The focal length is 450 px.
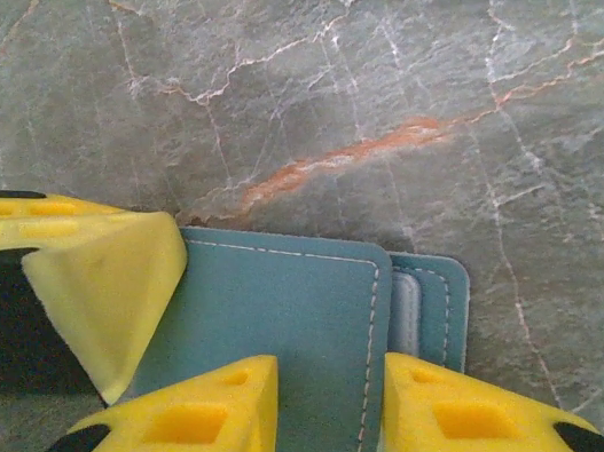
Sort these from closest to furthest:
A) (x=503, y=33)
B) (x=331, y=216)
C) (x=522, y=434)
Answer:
(x=522, y=434) < (x=503, y=33) < (x=331, y=216)

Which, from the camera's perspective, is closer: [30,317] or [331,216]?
[30,317]

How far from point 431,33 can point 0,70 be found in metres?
0.15

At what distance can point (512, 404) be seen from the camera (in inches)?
2.68

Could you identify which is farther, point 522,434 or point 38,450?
point 38,450

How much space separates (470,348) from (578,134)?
0.155ft

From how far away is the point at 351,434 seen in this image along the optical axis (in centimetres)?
9.1

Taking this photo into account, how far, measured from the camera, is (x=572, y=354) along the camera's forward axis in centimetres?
8.3

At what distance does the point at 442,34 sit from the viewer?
8.7cm

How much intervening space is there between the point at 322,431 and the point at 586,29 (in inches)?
3.64

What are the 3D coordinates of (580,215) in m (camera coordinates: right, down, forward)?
(0.052, -0.002, 0.080)

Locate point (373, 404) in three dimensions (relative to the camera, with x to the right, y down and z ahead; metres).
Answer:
(0.014, 0.036, 0.090)

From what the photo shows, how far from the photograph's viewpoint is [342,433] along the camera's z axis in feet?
0.30

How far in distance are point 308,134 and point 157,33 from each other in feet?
0.18

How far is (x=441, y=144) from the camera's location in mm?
90

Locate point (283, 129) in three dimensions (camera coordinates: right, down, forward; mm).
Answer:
(-4, -23, 108)

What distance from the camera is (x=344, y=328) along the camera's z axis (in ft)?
0.30

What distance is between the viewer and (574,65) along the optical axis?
7.7 centimetres

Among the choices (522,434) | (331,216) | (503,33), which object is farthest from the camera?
(331,216)

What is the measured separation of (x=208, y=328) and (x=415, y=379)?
1.98 inches

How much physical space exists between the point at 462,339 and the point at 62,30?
14.7 cm

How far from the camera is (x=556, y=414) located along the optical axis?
0.07 meters

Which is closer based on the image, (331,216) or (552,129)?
(552,129)
